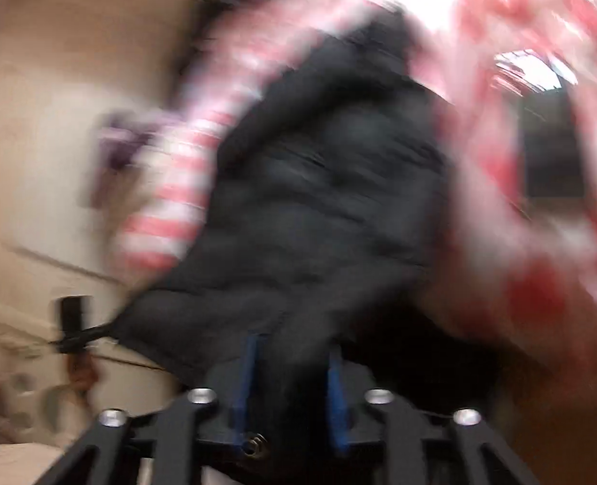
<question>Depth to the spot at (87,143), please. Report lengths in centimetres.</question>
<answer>99.4</answer>
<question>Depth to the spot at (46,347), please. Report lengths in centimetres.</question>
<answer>83.7</answer>
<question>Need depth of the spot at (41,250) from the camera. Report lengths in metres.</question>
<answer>0.864</answer>
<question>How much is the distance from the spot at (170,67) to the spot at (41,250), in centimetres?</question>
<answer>105.2</answer>
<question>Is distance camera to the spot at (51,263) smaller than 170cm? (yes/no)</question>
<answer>Yes</answer>
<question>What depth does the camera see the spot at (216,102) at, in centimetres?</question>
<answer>104.5</answer>
